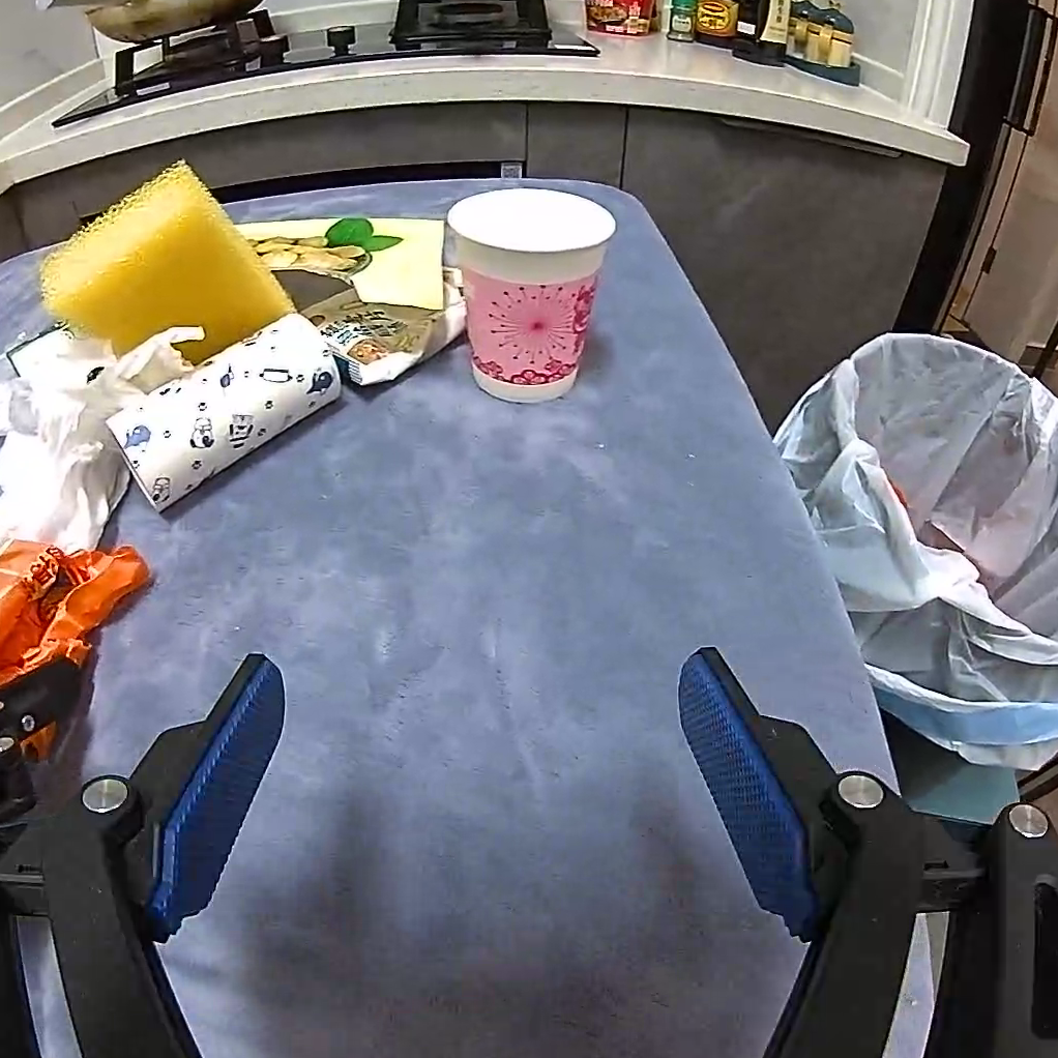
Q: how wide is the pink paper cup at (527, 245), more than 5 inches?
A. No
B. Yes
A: A. No
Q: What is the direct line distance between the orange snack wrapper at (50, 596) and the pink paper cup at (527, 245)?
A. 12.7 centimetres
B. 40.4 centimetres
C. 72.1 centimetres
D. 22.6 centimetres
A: D. 22.6 centimetres
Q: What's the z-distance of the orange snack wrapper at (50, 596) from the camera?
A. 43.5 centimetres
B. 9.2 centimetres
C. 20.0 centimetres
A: C. 20.0 centimetres
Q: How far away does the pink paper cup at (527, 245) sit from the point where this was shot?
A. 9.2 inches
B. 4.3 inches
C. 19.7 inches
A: A. 9.2 inches
